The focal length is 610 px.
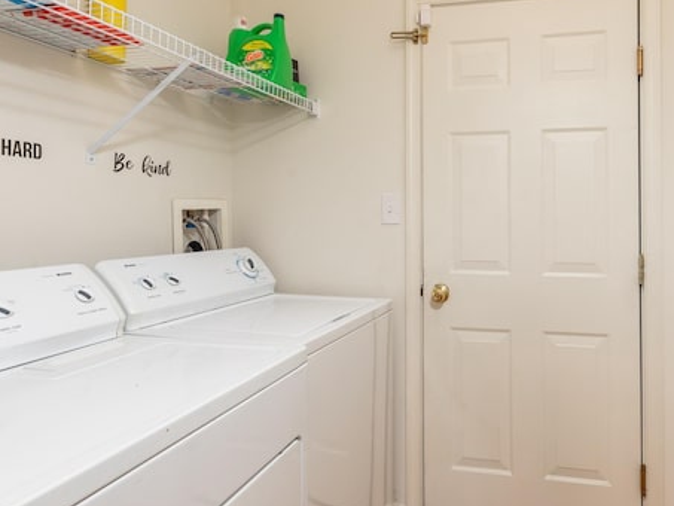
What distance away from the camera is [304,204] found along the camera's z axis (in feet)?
8.13

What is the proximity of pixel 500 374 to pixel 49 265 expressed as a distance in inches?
61.3

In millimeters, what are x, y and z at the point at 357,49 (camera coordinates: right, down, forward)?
(81, -786, 2379)

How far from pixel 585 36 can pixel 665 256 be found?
81 centimetres

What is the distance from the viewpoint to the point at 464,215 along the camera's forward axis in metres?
2.28

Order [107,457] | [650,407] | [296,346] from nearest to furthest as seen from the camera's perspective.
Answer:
[107,457] → [296,346] → [650,407]

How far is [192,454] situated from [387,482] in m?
1.47

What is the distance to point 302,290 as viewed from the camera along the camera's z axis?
2482 mm

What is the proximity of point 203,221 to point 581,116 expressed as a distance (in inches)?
56.7

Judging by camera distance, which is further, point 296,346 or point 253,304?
point 253,304

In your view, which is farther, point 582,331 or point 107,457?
point 582,331

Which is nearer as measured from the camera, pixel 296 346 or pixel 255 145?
pixel 296 346

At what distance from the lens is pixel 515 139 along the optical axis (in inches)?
86.8

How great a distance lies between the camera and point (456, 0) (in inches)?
88.4

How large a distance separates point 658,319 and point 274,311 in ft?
4.28

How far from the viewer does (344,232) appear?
95.6 inches

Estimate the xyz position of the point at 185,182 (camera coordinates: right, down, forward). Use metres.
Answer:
(-0.55, -0.26, 2.25)

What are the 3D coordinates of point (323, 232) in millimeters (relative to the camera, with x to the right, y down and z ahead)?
(-53, -80, 2457)

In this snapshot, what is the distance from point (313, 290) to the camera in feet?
8.10

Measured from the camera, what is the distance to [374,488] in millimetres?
2101

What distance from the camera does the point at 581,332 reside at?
217 centimetres

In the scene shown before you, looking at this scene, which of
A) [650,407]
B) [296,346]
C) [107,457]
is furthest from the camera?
[650,407]

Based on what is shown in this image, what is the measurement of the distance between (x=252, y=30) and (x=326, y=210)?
73cm
